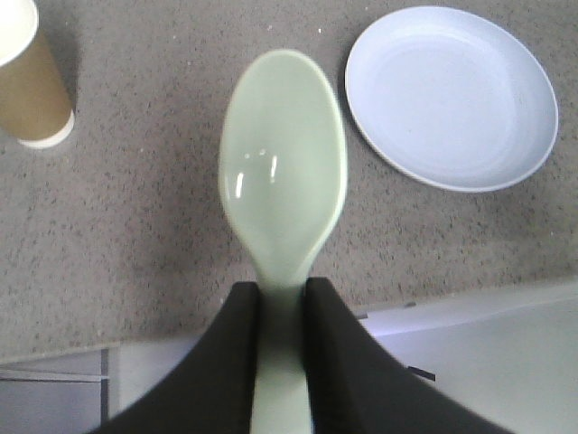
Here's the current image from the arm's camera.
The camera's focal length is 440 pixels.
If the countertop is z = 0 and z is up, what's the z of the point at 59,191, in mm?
about 0 mm
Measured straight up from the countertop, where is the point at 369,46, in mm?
about 18 mm
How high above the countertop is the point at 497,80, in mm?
about 17 mm
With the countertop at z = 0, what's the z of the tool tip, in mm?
about 267 mm
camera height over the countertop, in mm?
about 389 mm
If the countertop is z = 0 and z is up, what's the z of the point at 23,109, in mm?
about 72 mm
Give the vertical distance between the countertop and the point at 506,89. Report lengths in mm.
about 16 mm
